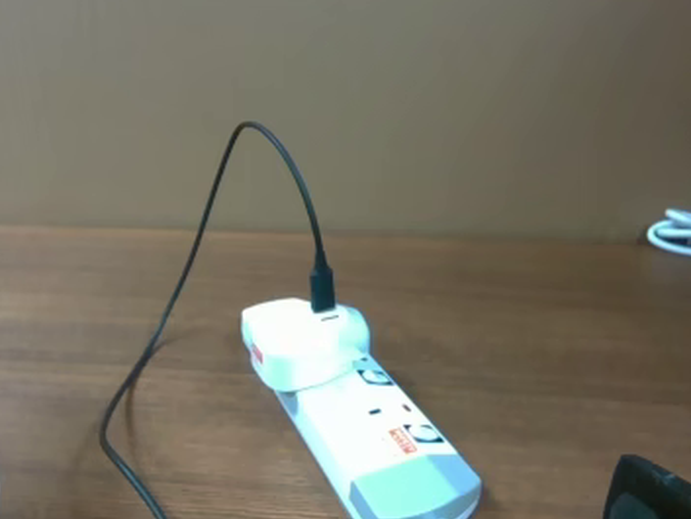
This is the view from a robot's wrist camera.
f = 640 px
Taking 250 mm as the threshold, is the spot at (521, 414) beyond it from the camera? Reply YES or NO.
YES
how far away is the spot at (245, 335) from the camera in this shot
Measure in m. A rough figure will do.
0.44 m
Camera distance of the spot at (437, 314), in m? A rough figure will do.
0.51 m
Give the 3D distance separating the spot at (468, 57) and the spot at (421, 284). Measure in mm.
210 mm
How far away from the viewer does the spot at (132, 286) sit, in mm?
532 mm
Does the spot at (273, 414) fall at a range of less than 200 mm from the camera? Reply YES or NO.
NO
